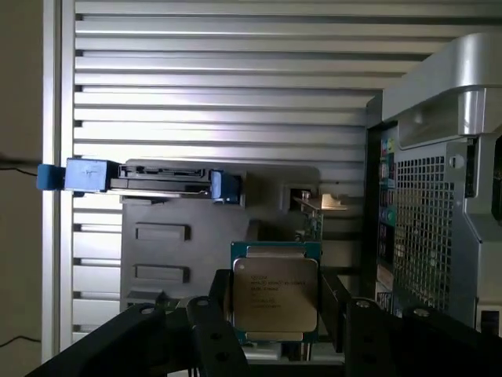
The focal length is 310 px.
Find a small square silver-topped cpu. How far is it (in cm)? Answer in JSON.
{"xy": [274, 287], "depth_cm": 14.5}
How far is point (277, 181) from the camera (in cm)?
34.0
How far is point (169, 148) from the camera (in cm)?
34.9
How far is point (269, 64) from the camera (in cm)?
34.1
